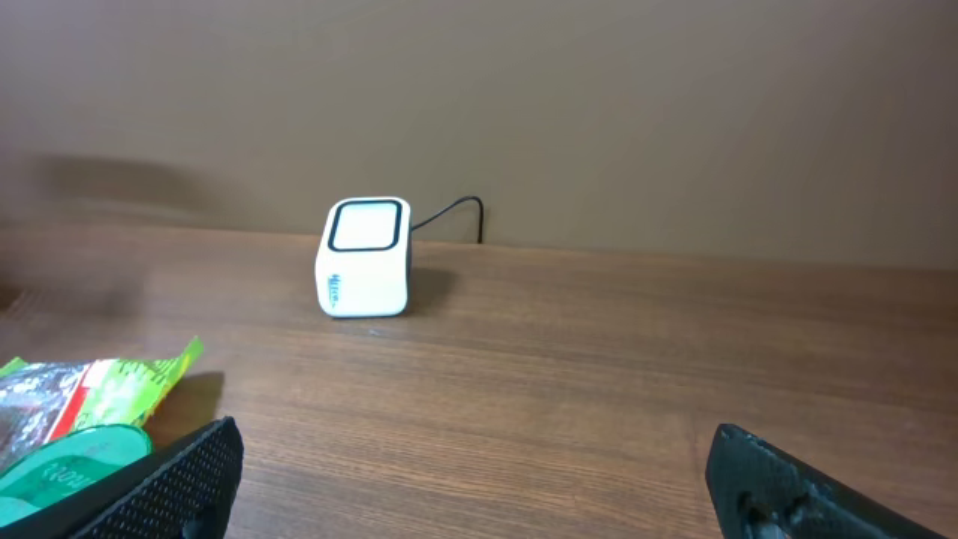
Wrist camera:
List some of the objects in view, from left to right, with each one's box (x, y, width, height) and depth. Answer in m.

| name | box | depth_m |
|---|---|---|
| green snack bag | [0, 338, 204, 134] | 0.336 |
| white electronic device | [314, 198, 98, 119] | 0.465 |

